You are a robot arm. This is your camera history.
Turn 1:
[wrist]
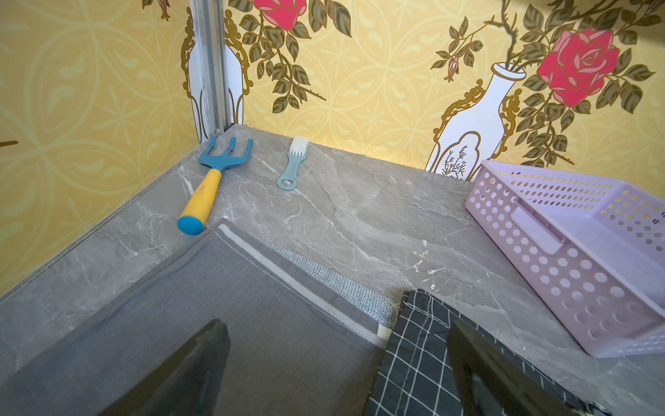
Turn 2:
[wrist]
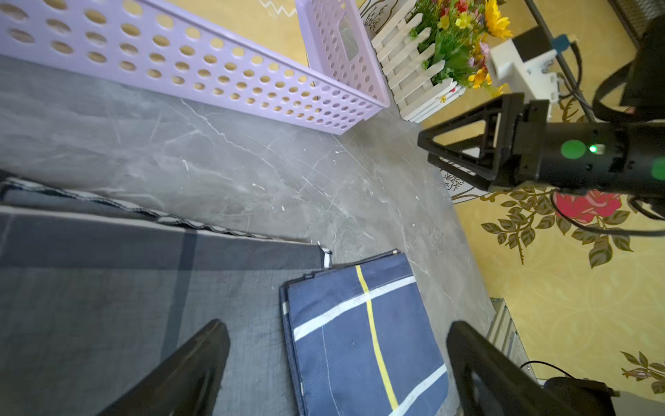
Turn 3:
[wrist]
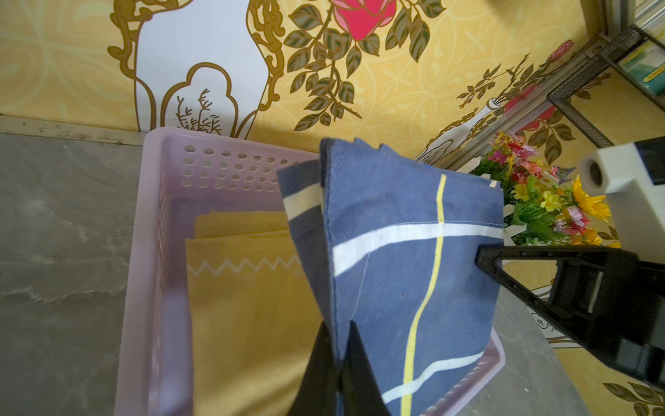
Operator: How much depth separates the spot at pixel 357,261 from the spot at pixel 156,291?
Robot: 3.9 cm
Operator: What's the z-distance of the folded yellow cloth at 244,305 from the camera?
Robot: 20.0 cm
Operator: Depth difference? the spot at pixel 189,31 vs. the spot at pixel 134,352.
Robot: 10.3 cm
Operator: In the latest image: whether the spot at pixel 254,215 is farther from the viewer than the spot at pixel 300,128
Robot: no
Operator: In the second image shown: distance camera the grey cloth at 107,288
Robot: 12.3 cm
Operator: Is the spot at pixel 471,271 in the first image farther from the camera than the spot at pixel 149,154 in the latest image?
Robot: yes
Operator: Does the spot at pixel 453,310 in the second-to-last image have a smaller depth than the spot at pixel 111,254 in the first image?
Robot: no
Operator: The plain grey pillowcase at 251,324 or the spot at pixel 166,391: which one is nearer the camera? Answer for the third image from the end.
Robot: the spot at pixel 166,391
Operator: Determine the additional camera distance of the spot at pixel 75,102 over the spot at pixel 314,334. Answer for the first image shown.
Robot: 4.3 cm
